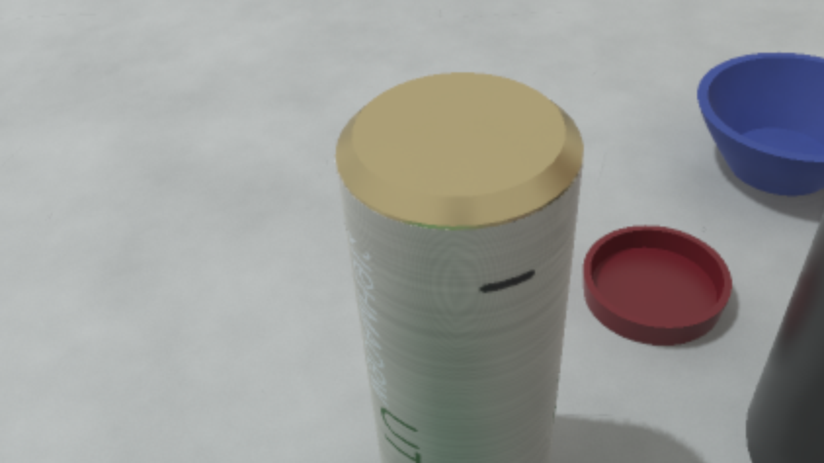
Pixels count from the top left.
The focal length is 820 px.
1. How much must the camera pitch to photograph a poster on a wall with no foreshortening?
roughly 42 deg
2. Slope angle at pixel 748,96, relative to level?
roughly 59 deg
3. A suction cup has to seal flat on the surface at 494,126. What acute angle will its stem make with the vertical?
roughly 0 deg
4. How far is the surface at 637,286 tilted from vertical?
roughly 90 deg
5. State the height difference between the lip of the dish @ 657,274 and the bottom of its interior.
roughly 0.9 cm
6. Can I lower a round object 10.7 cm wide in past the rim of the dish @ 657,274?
no
